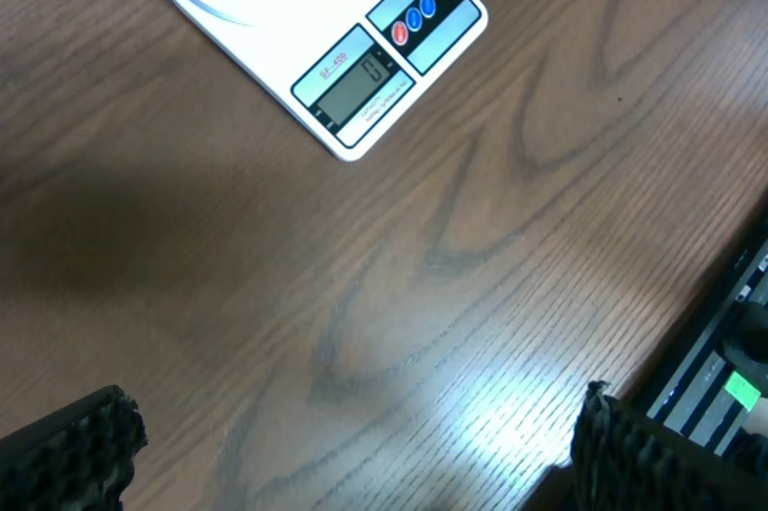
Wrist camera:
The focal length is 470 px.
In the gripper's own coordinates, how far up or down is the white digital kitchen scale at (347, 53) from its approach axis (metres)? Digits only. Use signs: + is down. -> -0.06
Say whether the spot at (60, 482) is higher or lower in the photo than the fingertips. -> lower
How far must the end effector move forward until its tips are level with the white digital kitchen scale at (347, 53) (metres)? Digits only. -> 0.26
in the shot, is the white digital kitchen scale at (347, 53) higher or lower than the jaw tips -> higher
